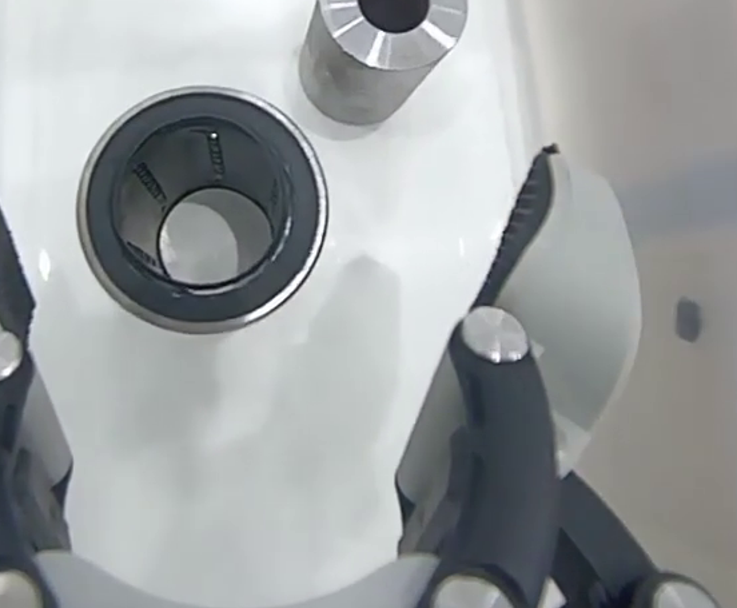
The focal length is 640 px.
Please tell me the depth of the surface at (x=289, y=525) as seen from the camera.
The surface at (x=289, y=525) lies at roughly 19.6 cm from the camera.
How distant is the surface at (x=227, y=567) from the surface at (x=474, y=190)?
The surface at (x=474, y=190) and the surface at (x=227, y=567) sit about 13.4 cm from each other.
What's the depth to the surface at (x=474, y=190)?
The z-distance from the camera to the surface at (x=474, y=190) is 20.7 cm.
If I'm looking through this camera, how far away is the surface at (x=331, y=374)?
The estimated depth of the surface at (x=331, y=374) from the camera is 19.9 cm.
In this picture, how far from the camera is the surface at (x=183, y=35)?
From the lens, the surface at (x=183, y=35) is about 18.9 cm away.
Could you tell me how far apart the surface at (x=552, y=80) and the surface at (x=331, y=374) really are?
The surface at (x=552, y=80) and the surface at (x=331, y=374) sit about 11.6 cm from each other.
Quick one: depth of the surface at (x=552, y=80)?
From where the picture was taken, the surface at (x=552, y=80) is about 20.4 cm away.
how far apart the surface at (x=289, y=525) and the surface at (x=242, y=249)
The distance of the surface at (x=289, y=525) from the surface at (x=242, y=249) is about 8.1 cm.
